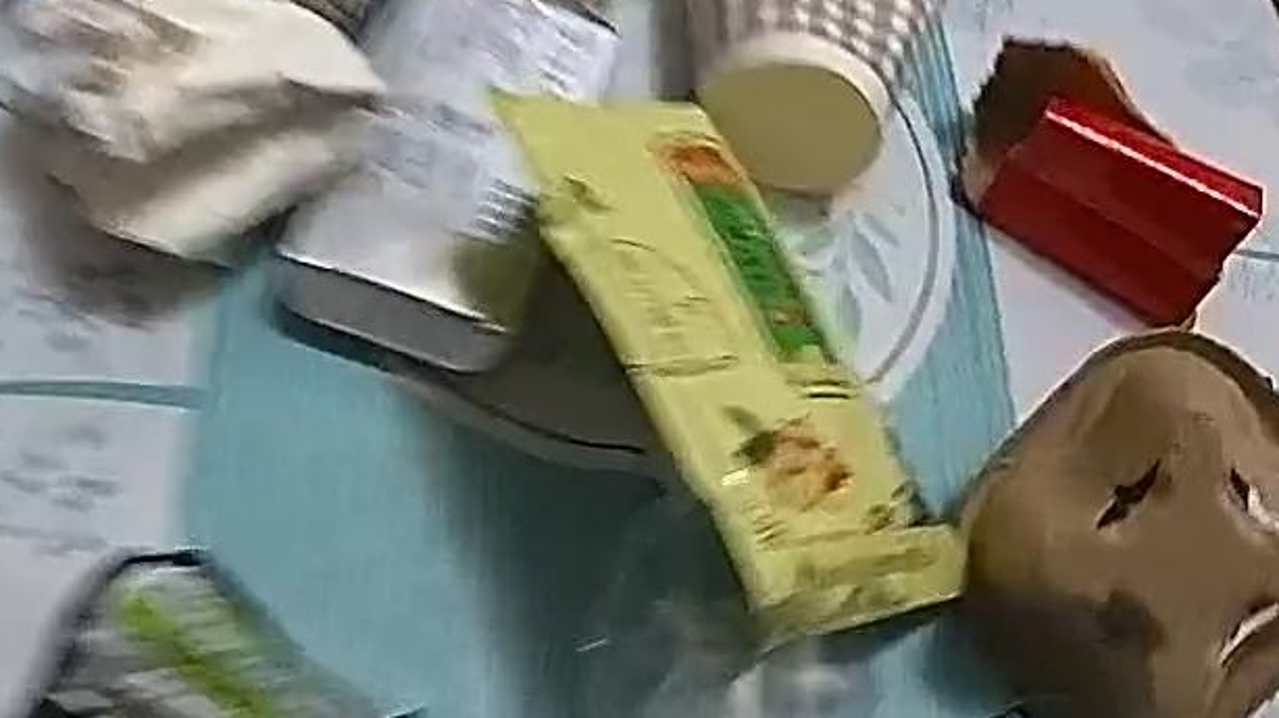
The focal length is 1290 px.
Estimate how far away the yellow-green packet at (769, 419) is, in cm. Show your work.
Actual size ~ 13.6 cm
Opposite edges: (597, 104), (879, 619)
Size in the image = sqrt((879 - 597)**2 + (619 - 104)**2) = 587 px
Distance from the camera = focal length * actual size / size in the image = 1290 * 13.6 / 587 = 29.9 cm
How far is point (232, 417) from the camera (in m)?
0.319
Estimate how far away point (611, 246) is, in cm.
27.4
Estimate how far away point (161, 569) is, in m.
0.284
